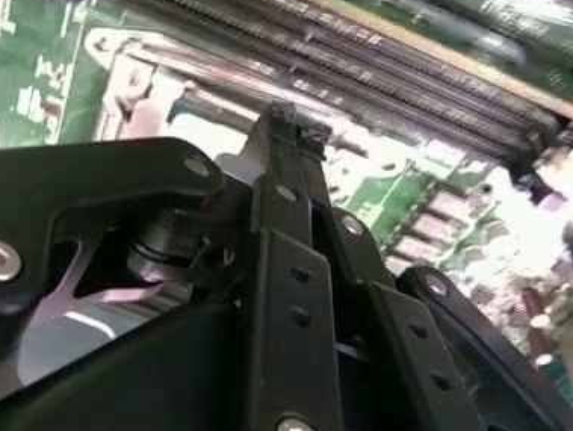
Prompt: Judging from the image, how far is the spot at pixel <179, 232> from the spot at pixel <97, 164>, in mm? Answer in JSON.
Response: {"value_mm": 19}

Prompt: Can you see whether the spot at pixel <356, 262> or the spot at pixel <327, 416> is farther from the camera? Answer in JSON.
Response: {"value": "spot at pixel <356, 262>"}

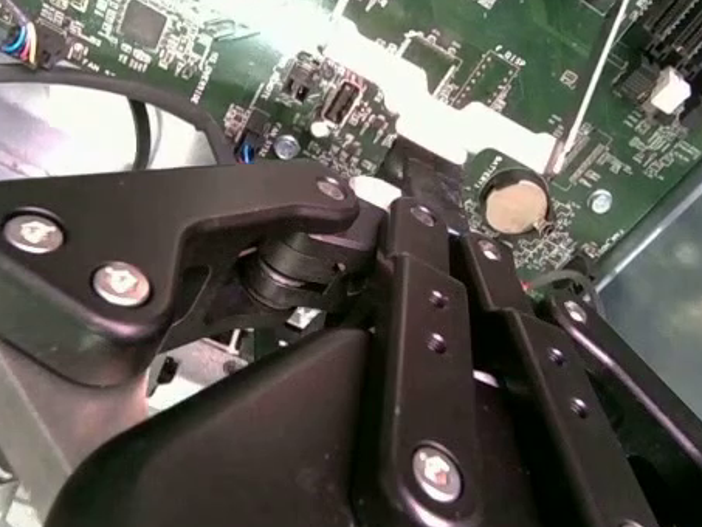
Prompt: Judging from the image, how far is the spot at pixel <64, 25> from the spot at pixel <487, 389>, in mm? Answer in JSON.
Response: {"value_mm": 154}

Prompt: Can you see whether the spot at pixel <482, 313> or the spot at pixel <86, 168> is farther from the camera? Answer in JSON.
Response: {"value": "spot at pixel <86, 168>"}

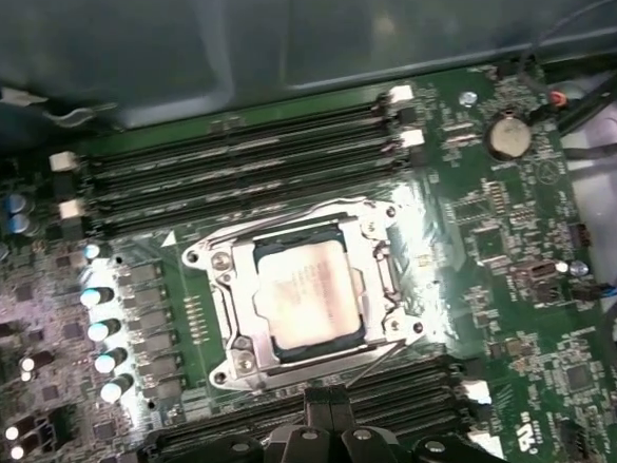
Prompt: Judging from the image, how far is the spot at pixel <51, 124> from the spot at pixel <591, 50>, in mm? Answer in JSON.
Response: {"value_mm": 273}

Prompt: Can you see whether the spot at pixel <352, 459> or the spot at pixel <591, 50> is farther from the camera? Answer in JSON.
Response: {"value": "spot at pixel <591, 50>"}

